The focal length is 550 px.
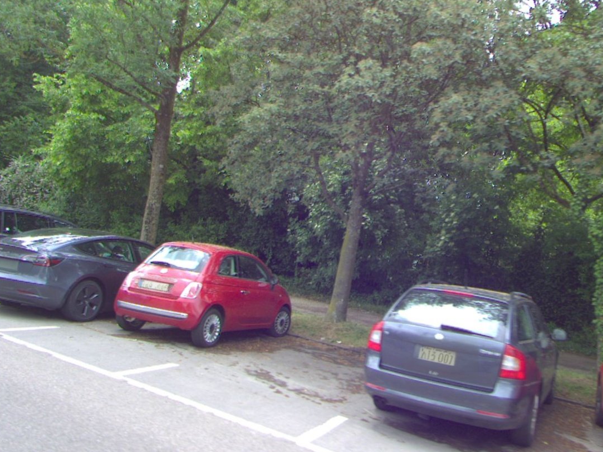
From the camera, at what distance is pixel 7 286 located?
28.5ft

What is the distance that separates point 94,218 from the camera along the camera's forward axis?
25154 mm

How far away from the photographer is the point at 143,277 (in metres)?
8.62

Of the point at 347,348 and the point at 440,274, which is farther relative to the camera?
the point at 440,274

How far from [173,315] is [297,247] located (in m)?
10.6

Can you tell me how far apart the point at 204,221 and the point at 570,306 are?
1406 cm

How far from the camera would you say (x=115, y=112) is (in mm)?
21792

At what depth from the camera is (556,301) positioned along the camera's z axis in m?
13.9

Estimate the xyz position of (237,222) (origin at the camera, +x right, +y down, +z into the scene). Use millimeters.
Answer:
(-2350, -109, 21109)

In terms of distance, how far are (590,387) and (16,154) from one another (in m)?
30.2

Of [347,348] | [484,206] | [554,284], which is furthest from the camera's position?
[484,206]

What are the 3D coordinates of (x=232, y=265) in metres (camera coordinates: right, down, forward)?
(-1.11, 0.64, 9.22)

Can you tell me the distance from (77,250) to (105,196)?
51.3 feet

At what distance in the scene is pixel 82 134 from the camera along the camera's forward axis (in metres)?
20.9

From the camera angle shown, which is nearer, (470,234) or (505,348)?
(505,348)

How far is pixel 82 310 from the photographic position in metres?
9.13

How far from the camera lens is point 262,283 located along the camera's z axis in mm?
9761

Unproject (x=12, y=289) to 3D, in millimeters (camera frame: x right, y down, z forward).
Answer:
(-4225, 924, 8670)

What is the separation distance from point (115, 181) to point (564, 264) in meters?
18.0

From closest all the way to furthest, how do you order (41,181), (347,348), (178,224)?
(347,348), (178,224), (41,181)

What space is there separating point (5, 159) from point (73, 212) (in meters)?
7.47

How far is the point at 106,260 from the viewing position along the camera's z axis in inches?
380

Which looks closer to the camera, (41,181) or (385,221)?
(385,221)
